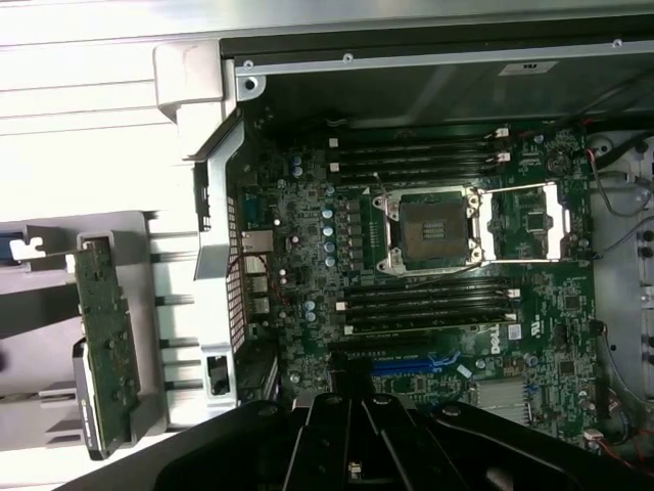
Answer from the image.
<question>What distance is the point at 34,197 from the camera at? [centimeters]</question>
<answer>about 36.3 centimeters</answer>
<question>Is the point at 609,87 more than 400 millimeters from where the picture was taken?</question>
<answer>no</answer>
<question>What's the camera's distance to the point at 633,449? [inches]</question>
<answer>about 14.2 inches</answer>
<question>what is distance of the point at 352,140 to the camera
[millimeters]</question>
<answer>about 344 millimeters</answer>
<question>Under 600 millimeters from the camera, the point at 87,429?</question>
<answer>yes</answer>
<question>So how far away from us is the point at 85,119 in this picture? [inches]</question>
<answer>about 14.2 inches</answer>
